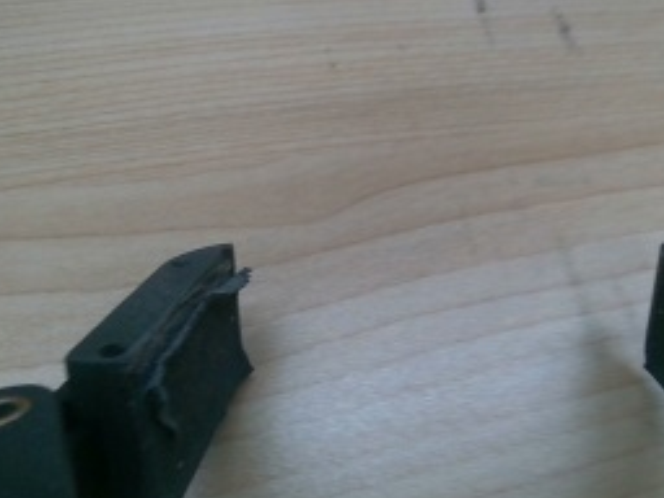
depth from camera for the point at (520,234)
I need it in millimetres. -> around 117 millimeters
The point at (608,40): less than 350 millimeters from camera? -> yes
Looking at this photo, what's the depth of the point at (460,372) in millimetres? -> around 104 millimeters
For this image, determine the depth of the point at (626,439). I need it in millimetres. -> around 96 millimeters
